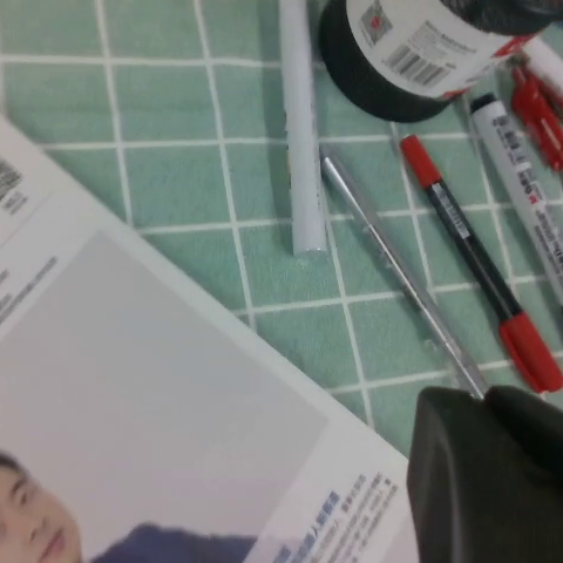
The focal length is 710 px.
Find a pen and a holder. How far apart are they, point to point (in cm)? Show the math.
Pen: pixel (300, 130), depth ~ 31.1 cm
Holder: pixel (420, 47), depth ~ 29.5 cm
Gap across the image ~ 5.5 cm
Depth gap = 31.1 - 29.5 = 1.6 cm
Distance = sqrt(gap across the image**2 + depth gap**2) = sqrt(5.5**2 + 1.6**2) = 5.7 cm
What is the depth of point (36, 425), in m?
0.264
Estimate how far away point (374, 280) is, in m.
0.320
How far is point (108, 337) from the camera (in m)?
0.280
